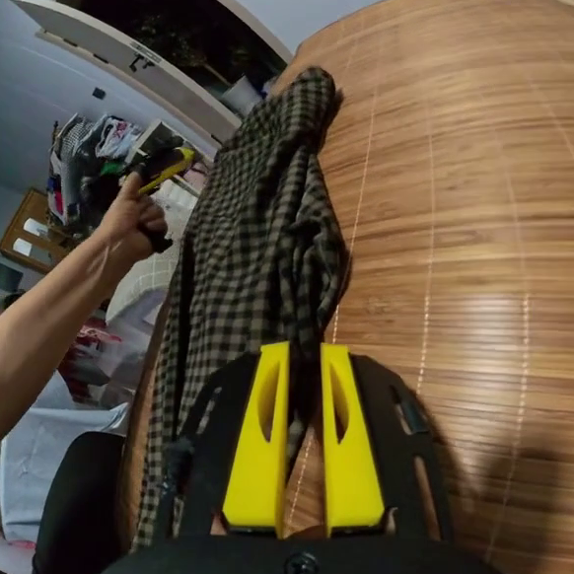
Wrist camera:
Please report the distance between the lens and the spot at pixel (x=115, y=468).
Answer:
16.2 inches
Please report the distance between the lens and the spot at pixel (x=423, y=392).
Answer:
5.3 inches
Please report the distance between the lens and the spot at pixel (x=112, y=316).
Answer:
35.0 inches
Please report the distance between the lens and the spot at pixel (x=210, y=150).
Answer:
93.7 inches
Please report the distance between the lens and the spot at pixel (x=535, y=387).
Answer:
3.8 inches
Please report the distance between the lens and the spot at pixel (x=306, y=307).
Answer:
7.9 inches
